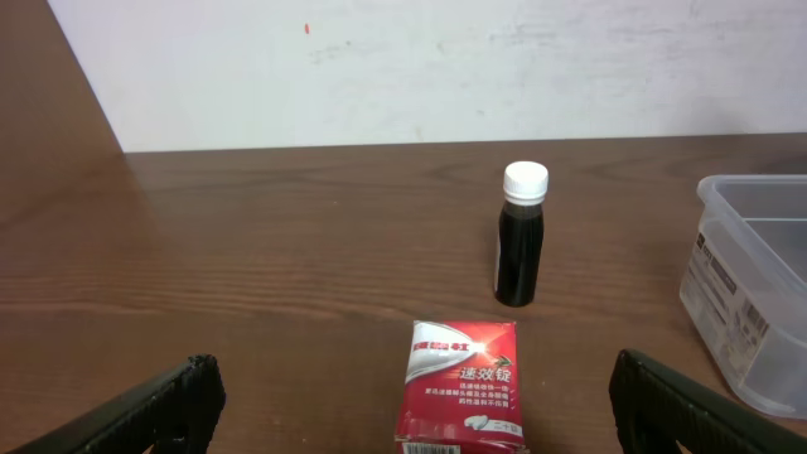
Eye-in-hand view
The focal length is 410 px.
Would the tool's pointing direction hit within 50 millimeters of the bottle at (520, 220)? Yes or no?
No.

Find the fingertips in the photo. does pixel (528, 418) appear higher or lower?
Lower.

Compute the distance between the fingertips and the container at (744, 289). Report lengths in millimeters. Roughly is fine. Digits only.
233

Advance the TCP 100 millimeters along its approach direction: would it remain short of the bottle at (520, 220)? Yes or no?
Yes.

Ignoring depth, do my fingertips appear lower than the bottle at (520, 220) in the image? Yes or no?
Yes.

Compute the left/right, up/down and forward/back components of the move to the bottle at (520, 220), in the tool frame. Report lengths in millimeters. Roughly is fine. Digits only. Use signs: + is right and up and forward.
81, -50, 192

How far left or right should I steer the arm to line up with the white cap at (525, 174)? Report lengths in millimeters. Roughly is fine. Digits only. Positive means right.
80

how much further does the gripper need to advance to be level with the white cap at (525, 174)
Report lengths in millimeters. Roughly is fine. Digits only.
192

